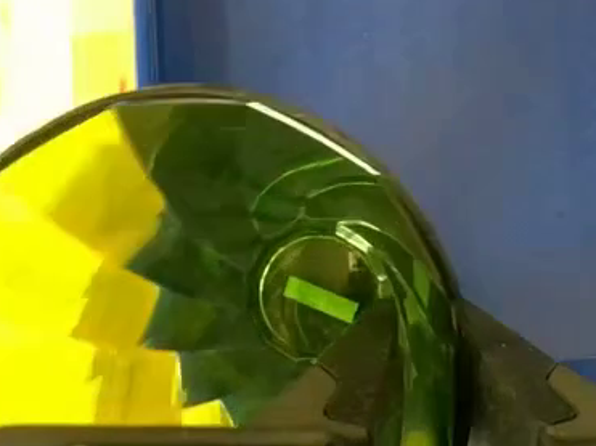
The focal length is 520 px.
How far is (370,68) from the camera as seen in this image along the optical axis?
0.248m

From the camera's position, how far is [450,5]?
9.59 inches

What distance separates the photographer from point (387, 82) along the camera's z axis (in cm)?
24.5

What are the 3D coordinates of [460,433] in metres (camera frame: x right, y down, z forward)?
(0.027, 0.035, 0.082)

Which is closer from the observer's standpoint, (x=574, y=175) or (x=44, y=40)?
(x=574, y=175)

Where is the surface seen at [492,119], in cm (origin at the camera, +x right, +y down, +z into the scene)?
(9.1, -4.9, 23.4)

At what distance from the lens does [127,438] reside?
0.037 m

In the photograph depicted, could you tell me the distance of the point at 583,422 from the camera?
54mm

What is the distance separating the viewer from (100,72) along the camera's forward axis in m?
0.277

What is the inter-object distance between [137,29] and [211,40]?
33 millimetres

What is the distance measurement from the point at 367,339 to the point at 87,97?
24.0 cm

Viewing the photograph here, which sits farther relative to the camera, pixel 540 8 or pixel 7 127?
pixel 7 127

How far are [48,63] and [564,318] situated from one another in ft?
0.918

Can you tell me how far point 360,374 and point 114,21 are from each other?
26.1 cm

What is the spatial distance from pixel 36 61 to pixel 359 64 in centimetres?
16.3

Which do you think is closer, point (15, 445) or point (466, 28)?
point (15, 445)

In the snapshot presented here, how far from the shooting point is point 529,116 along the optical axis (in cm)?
23.1

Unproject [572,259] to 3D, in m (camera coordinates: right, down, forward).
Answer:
(0.125, 0.016, 0.221)

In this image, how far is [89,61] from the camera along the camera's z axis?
0.279m

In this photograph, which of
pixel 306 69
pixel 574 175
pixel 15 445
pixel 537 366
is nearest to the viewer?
pixel 15 445

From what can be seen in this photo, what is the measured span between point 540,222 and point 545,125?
0.046 metres

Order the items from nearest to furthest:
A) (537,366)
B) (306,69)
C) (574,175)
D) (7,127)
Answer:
(537,366) → (574,175) → (306,69) → (7,127)

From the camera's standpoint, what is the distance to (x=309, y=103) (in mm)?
251
